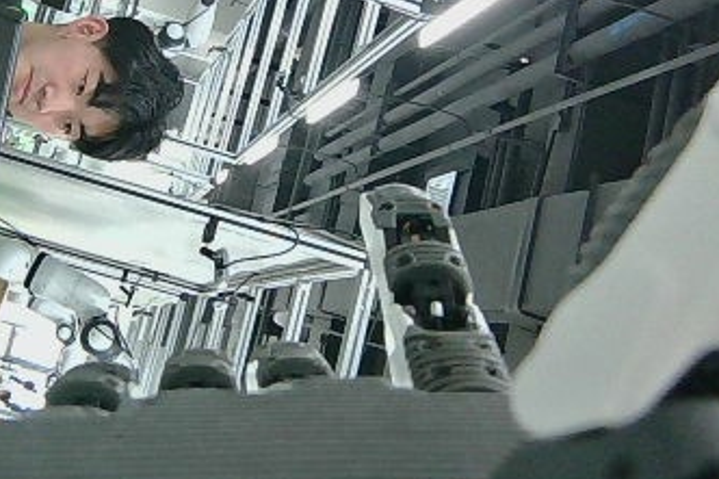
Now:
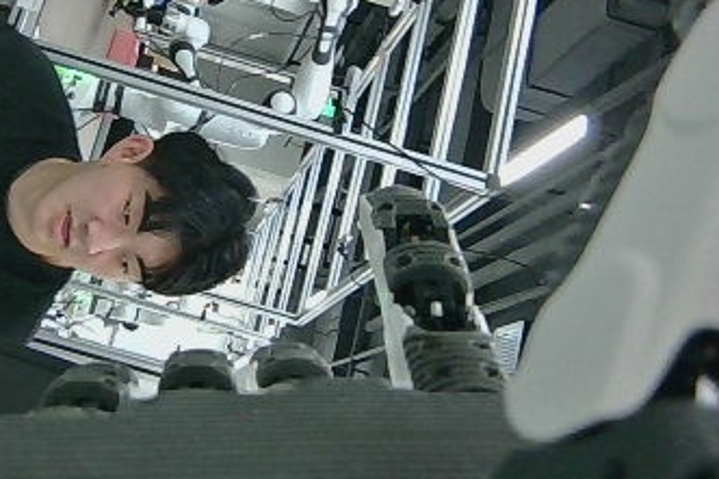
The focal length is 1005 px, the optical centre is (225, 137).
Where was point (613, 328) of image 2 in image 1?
on the gripper
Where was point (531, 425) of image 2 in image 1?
on the gripper
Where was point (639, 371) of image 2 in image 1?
on the gripper
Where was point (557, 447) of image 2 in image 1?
on the gripper
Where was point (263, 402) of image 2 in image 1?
on the gripper
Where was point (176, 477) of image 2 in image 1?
on the gripper
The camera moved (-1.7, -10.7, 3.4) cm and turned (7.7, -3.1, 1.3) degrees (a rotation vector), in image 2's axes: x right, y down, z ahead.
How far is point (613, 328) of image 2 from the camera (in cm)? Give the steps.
In image 1: it moves with the camera, so can't triangulate
Estimated depth ≈ 7.7 cm
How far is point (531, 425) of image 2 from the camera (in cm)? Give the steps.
In image 1: it moves with the camera, so can't triangulate
Estimated depth ≈ 7.9 cm
